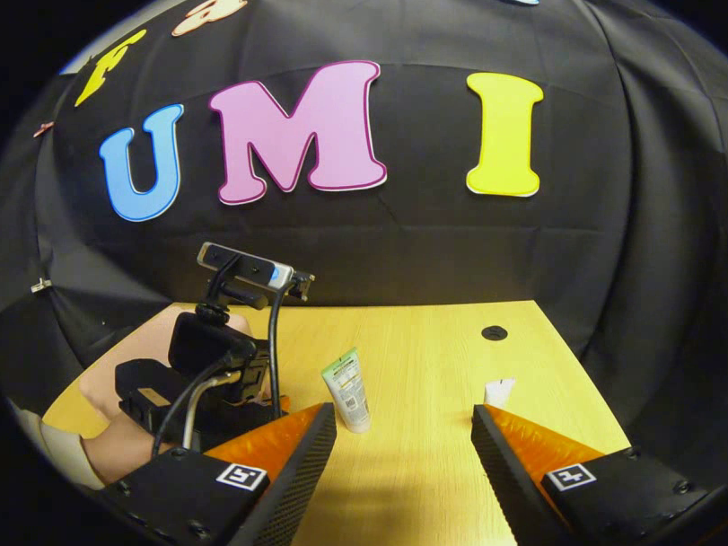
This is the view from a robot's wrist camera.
**What's the z-distance of the point at x=157, y=333 from the camera? Don't use digits.**
Sixty centimetres.

**is the point at x=356, y=141 nearer to camera compared to the point at x=572, y=374
Yes or no?**
No.

**Give me the range from the camera to the point at x=482, y=434. Don't use digits.**
Eleven centimetres.

